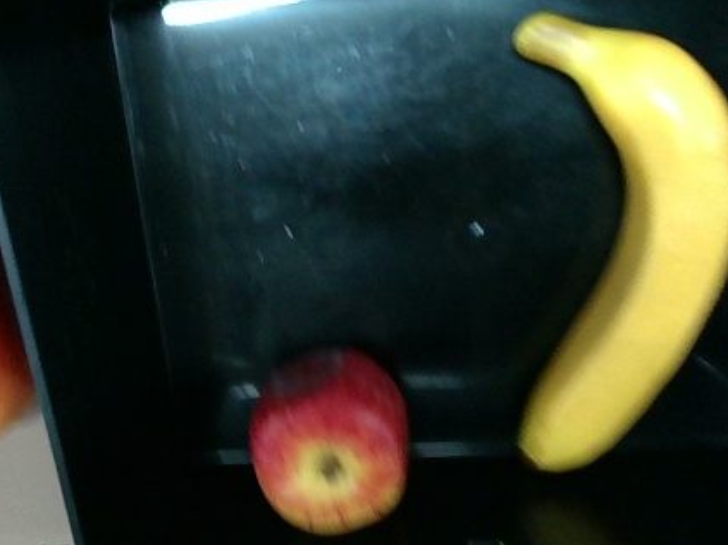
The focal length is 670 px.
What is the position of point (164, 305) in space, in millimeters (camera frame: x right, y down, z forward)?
(-94, 16, 307)

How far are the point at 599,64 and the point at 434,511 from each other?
19.5cm

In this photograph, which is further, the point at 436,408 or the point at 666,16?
the point at 436,408

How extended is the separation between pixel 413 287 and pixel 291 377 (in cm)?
7.0

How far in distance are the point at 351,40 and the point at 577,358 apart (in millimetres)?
163

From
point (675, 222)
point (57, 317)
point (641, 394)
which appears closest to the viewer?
point (57, 317)

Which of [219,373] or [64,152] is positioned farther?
[219,373]

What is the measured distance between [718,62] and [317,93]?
0.528 feet

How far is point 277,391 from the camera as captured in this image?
0.896 feet

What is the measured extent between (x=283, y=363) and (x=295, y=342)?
12 millimetres

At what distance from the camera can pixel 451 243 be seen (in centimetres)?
30.0

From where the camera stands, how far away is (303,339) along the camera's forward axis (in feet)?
1.028

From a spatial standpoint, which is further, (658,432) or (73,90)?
(658,432)

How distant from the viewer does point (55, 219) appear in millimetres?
223

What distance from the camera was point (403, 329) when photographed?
31.2 cm

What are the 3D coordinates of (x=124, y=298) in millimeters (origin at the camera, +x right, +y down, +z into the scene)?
(-100, 11, 272)

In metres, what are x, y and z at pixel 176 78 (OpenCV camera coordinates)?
(-0.079, -0.081, 0.278)

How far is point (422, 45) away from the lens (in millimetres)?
276

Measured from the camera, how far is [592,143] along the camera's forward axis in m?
0.288

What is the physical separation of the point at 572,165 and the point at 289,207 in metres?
0.122

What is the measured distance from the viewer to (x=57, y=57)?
22.8 centimetres

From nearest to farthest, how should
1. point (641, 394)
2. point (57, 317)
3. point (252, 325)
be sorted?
point (57, 317) → point (641, 394) → point (252, 325)

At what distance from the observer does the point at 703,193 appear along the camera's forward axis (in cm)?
25.7
